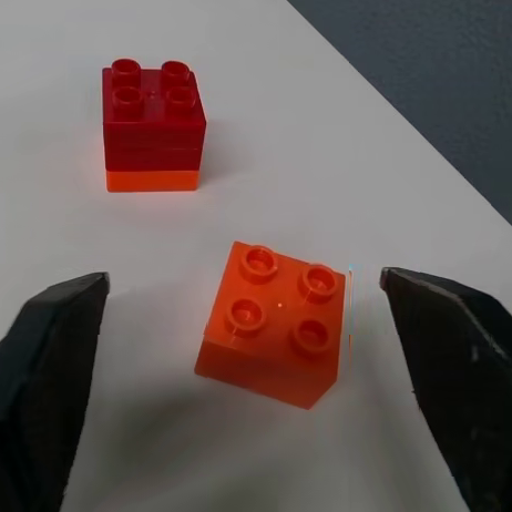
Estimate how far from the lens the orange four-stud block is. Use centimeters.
The orange four-stud block lies at roughly 10.4 cm from the camera.
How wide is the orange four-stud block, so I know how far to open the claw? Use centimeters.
A gripper closing on the orange four-stud block needs an opening of about 3.1 cm.
